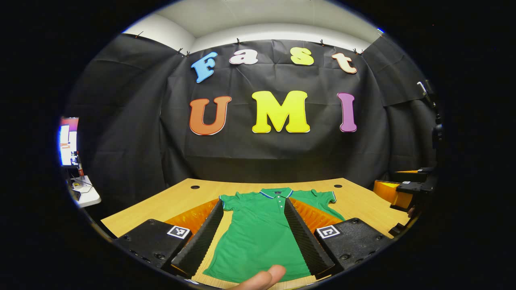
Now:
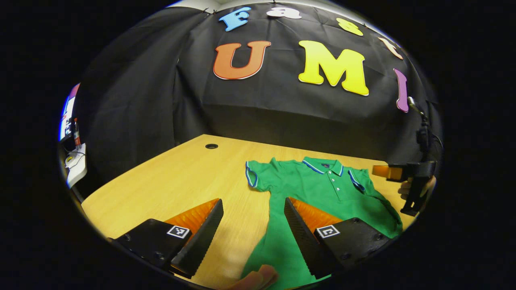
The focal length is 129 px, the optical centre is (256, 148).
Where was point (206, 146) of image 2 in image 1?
[191, 187]
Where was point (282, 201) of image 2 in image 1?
[240, 216]
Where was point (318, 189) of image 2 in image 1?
[266, 209]
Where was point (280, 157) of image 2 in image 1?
[244, 191]
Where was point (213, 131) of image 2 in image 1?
[195, 176]
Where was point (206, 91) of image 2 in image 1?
[186, 144]
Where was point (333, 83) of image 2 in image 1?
[278, 129]
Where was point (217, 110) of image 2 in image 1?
[196, 159]
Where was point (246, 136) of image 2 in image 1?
[219, 178]
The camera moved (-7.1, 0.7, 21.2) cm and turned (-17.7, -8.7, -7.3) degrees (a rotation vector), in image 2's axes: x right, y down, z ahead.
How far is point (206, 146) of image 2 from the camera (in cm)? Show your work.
In image 1: (191, 187)
Lens distortion: too large to triangulate
Estimated depth ≈ 50.3 cm
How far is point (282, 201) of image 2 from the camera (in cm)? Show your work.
In image 1: (240, 216)
Lens distortion: too large to triangulate
Estimated depth ≈ 24.2 cm
